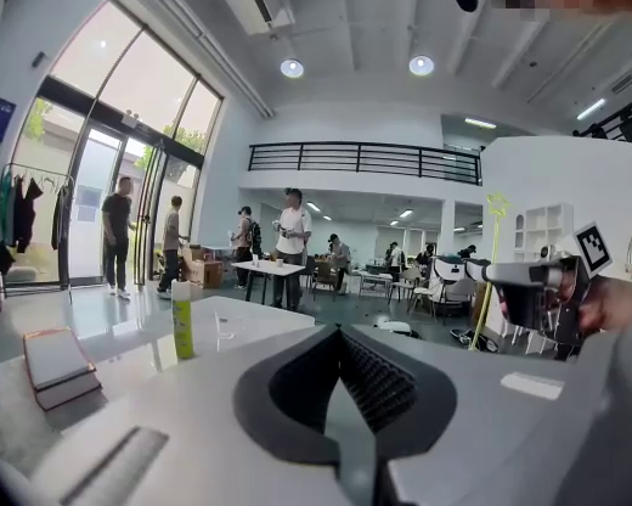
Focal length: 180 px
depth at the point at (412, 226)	5967 mm
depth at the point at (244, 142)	4424 mm
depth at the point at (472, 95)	2842 mm
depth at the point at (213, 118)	3503 mm
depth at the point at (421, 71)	2477 mm
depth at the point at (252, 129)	4532 mm
